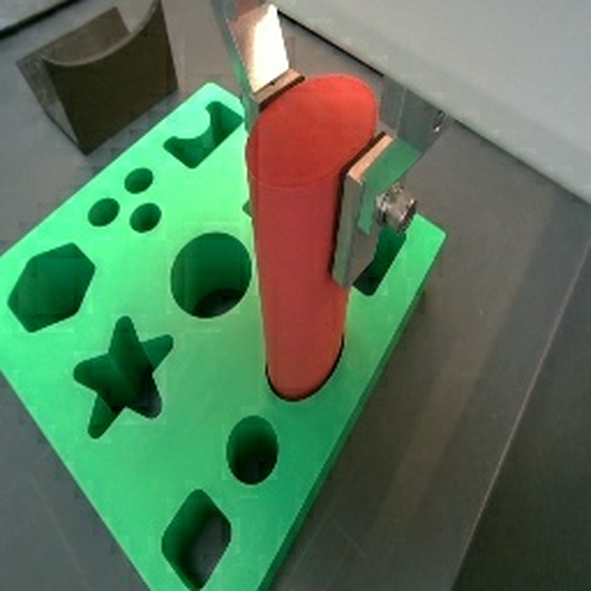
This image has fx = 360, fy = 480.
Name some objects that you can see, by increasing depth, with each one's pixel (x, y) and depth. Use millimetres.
- green shape sorter board: [132, 331]; 229 mm
- dark curved block: [98, 77]; 337 mm

